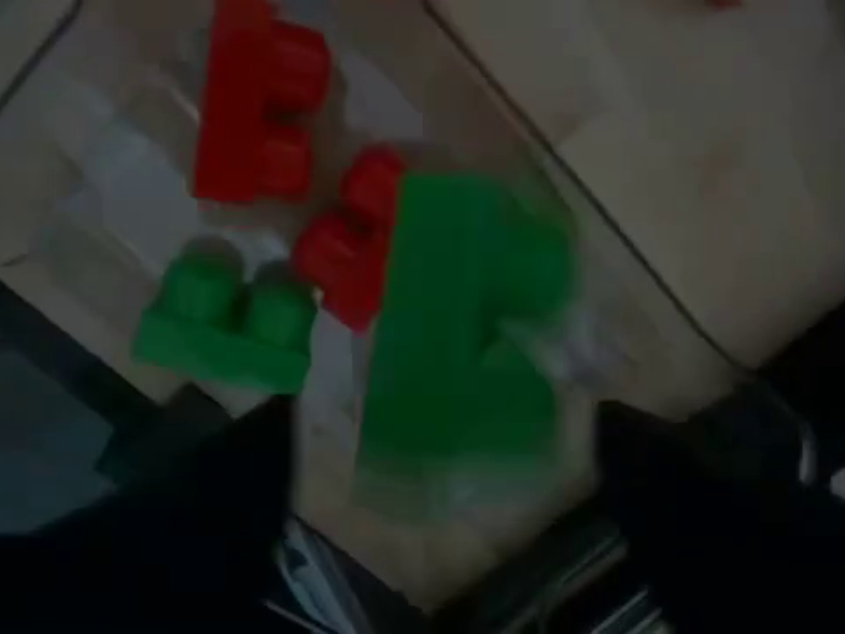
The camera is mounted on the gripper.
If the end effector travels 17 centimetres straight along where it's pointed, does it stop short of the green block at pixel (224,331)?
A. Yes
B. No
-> B
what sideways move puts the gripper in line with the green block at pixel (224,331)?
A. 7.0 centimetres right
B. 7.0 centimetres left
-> B
